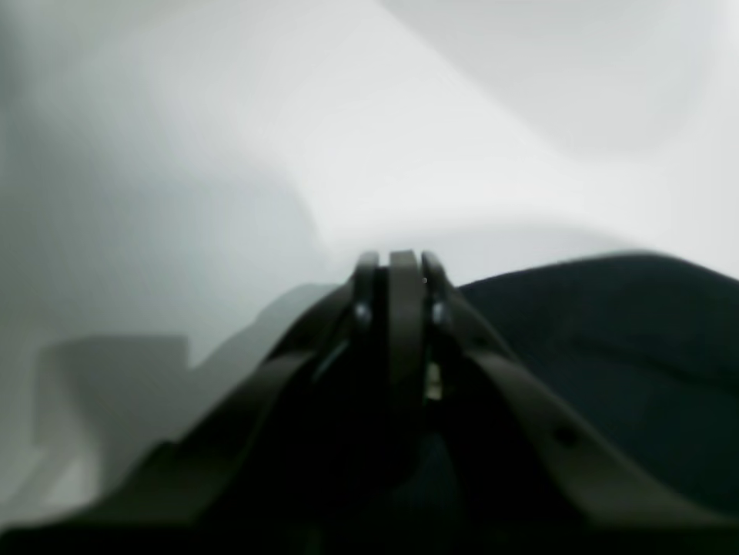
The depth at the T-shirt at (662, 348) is 0.146 m.
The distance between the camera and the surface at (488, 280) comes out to 0.159 m.
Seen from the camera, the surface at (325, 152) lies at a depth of 0.175 m.
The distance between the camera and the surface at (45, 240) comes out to 0.166 m.
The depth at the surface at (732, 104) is 0.178 m.
